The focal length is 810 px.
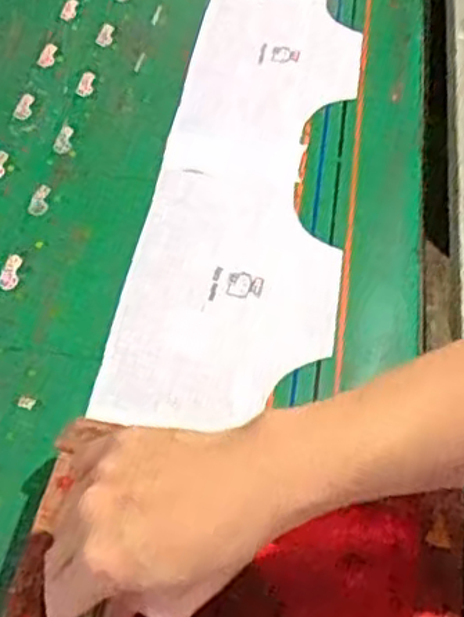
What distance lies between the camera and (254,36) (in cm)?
79.2

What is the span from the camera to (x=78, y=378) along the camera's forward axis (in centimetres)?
61.6

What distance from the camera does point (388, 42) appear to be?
81.0 cm

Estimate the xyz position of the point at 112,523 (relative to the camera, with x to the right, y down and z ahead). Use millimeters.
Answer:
(-55, 98, 394)

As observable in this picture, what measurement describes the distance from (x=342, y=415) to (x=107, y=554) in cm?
12.9

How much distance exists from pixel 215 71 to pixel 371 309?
0.302m

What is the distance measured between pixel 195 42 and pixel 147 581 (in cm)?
56.7

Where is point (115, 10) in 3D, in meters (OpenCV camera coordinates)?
(-0.124, -0.316, 0.829)

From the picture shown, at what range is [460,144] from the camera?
0.725 m

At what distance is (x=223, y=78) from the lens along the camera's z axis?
779 mm

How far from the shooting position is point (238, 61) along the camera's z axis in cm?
79.0

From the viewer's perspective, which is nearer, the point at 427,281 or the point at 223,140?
the point at 427,281

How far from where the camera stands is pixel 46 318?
2.105 feet

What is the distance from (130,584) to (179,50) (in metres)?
0.557

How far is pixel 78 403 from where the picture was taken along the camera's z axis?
605 mm

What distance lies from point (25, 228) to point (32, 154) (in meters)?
0.085

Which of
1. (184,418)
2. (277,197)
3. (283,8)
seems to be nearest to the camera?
(184,418)

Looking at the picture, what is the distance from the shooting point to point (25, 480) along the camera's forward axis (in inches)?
22.56

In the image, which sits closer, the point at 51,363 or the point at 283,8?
the point at 51,363

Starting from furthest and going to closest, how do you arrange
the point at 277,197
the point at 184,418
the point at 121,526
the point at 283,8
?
the point at 283,8, the point at 277,197, the point at 184,418, the point at 121,526

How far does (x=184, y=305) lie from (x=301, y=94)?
256 millimetres

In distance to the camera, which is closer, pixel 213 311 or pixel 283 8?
pixel 213 311

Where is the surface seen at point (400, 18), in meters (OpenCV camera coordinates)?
(0.184, -0.315, 0.843)
